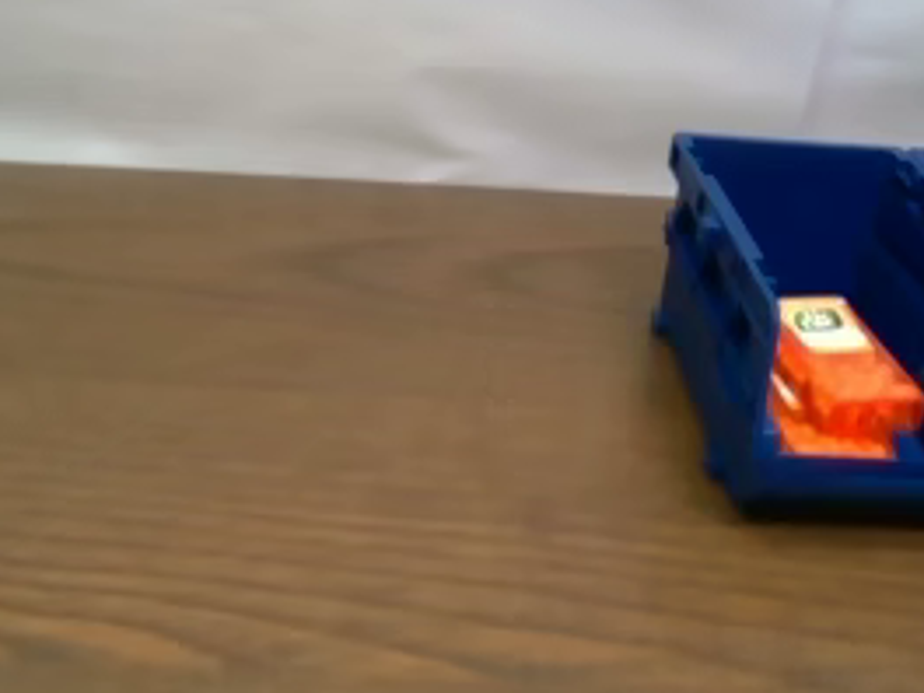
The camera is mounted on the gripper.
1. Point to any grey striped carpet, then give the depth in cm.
I can't see the grey striped carpet here.
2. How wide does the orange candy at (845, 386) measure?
Somewhere near 5 centimetres.
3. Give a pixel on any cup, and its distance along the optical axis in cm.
I can't tell, because I don't see any cup.
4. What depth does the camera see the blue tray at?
Roughly 41 centimetres.
